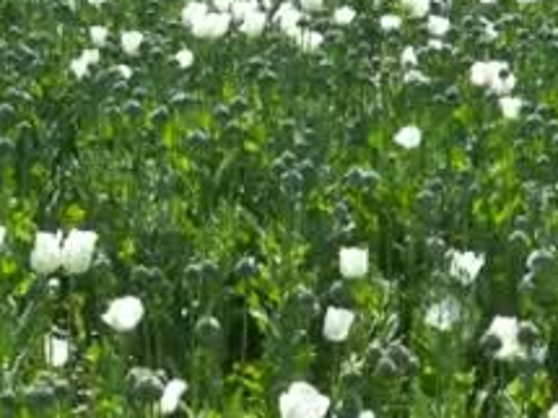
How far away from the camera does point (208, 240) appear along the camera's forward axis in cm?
627

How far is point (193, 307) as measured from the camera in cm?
567

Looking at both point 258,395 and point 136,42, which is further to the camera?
point 136,42

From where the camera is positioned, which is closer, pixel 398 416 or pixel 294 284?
pixel 398 416

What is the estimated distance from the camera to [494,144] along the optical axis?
23.4 feet

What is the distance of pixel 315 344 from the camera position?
19.6 ft

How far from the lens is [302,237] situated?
20.4 ft

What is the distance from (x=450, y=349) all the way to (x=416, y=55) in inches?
152

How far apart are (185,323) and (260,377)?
0.83 m

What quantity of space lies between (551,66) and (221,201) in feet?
8.79

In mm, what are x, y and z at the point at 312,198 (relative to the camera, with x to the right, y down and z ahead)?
(123, -38, 6595)

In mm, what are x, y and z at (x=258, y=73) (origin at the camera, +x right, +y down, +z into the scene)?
(-93, -605, 8144)

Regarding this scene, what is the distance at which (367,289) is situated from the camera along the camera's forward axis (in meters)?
5.67

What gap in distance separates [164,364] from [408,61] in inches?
104

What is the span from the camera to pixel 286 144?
7.21 metres

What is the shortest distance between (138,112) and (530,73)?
1880 mm

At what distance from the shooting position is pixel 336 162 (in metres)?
7.03

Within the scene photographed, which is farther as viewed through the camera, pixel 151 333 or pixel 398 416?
pixel 151 333

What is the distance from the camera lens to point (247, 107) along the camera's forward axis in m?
7.65

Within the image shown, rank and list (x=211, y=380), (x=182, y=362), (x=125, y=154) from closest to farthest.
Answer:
1. (x=211, y=380)
2. (x=182, y=362)
3. (x=125, y=154)

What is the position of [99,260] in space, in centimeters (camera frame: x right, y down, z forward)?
(-56, 16, 564)

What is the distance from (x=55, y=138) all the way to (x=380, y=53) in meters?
2.04

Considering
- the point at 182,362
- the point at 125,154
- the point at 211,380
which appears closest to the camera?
the point at 211,380
